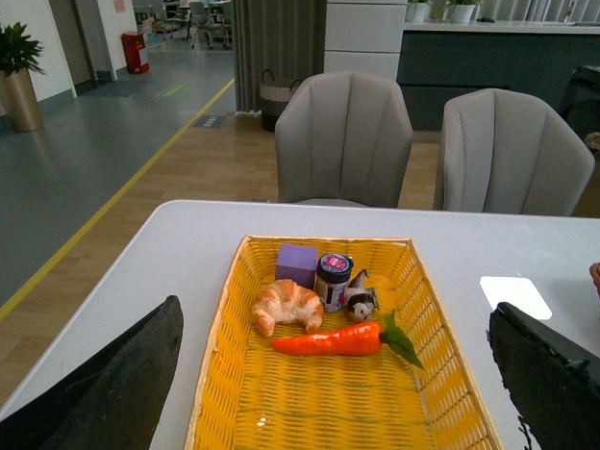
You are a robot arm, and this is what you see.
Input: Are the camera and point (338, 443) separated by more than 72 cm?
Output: No
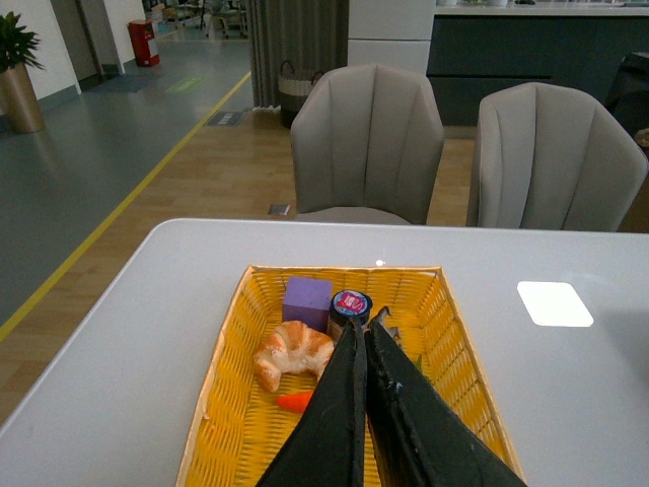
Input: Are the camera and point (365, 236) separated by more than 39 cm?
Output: Yes
